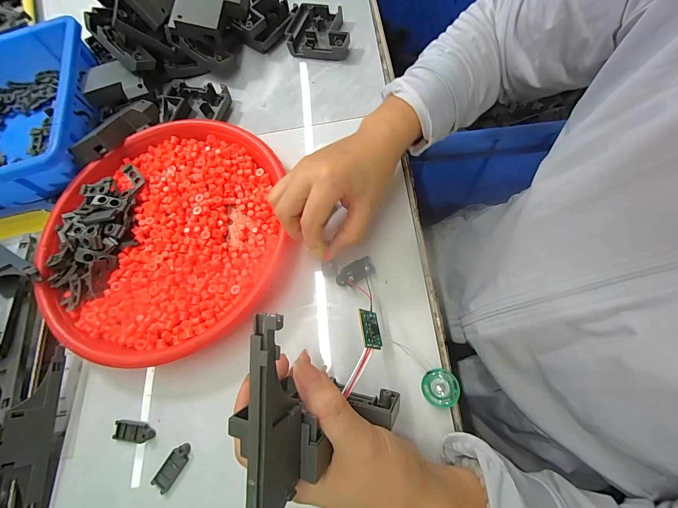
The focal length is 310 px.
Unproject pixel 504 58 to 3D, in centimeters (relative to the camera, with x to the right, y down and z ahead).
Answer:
(15.9, -18.8, 29.3)

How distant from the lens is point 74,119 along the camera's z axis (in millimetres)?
362

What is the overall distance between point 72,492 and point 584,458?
0.42 meters

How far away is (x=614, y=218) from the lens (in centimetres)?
17.1

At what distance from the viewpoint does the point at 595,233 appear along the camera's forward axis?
0.582ft

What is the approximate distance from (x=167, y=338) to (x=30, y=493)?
6.10 inches

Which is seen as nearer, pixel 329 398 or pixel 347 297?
pixel 329 398

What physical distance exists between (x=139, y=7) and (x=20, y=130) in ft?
0.80

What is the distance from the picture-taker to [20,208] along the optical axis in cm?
36.3

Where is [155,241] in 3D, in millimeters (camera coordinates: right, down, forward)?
(-185, -13, 307)

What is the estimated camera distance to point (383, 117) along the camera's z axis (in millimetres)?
268

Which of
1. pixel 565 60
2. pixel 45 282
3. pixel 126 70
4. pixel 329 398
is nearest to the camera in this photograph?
pixel 329 398

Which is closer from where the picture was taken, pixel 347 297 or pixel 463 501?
pixel 463 501

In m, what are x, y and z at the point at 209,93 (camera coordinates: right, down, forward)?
(-0.160, -0.200, 0.379)

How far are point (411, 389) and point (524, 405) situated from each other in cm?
9.7

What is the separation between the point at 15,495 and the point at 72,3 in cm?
76.0

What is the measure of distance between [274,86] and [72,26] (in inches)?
10.79

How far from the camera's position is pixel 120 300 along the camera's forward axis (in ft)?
0.93

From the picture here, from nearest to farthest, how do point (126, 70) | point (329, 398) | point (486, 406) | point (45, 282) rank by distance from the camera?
1. point (329, 398)
2. point (45, 282)
3. point (486, 406)
4. point (126, 70)

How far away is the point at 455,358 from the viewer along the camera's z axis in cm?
34.0

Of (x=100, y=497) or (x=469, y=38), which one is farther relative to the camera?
(x=469, y=38)

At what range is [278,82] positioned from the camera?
392 mm

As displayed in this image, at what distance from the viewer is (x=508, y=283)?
21.1cm
